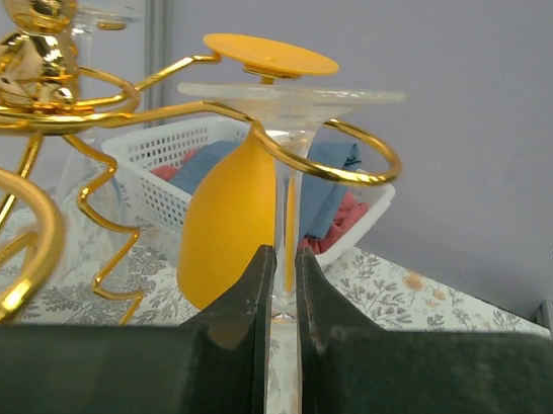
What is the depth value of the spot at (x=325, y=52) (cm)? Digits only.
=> 58.7
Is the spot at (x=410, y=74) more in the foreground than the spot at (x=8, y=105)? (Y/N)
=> N
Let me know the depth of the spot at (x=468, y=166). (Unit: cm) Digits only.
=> 55.4
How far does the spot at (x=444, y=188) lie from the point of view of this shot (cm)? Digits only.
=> 58.1
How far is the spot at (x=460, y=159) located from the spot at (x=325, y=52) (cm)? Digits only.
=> 25.3
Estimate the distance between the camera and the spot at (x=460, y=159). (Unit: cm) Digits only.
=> 55.5
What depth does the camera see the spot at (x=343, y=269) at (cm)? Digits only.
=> 55.5
